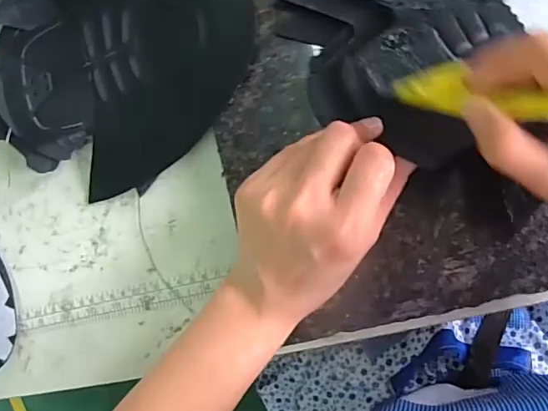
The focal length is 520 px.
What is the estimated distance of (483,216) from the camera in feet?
1.060

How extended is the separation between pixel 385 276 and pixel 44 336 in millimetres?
285

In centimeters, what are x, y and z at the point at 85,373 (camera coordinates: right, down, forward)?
(-16.2, 13.3, 39.4)

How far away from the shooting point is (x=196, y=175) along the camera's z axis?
367 millimetres

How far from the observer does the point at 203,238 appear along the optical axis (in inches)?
14.63

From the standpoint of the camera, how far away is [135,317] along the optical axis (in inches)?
15.12

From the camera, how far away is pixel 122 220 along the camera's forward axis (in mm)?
379

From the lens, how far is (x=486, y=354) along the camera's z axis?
39.3 centimetres

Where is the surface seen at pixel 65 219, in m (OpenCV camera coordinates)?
(-0.165, 0.006, 0.384)

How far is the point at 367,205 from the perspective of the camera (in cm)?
25.6

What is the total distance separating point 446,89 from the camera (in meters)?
0.278

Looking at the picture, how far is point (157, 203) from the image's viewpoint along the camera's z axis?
0.375 meters

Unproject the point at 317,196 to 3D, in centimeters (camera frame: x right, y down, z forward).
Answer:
(2.2, -0.4, 25.9)

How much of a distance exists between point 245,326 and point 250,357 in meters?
0.024
